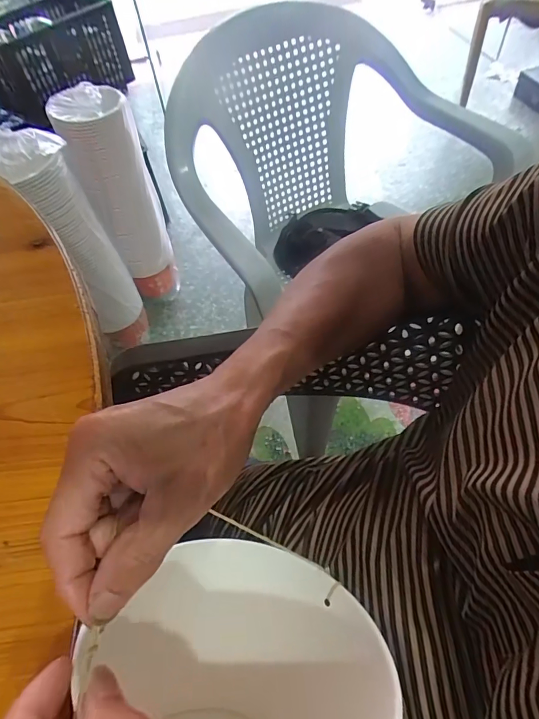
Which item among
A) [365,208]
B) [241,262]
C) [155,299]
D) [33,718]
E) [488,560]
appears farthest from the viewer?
[155,299]

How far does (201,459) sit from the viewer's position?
0.205 metres

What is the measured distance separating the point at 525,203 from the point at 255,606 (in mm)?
321

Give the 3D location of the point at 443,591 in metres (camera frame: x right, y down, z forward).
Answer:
(0.099, 0.133, 0.242)

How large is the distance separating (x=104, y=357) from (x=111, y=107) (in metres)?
0.763

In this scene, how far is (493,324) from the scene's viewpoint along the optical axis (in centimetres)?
28.4

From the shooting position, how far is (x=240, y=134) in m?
0.788

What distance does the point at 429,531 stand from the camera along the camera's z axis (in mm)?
260

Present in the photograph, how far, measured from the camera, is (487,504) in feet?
0.683

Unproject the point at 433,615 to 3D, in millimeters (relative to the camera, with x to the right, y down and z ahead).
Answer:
(93, 145, 241)

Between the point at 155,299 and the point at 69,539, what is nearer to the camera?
the point at 69,539

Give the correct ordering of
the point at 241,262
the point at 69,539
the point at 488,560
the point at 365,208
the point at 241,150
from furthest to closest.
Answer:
the point at 365,208
the point at 241,150
the point at 241,262
the point at 488,560
the point at 69,539

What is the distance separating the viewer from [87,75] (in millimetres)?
1364

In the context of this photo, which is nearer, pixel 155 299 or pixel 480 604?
pixel 480 604

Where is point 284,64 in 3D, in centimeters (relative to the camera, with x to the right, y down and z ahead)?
(2.7, -54.1, 77.9)

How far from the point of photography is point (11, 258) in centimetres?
40.8

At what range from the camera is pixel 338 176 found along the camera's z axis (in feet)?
3.151

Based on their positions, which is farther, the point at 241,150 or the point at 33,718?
the point at 241,150

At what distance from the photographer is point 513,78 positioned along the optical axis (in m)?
2.179

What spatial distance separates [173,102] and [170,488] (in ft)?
2.312

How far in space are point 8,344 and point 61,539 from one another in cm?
22.7

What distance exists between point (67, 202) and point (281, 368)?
806 millimetres

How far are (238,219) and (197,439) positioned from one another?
5.014 feet
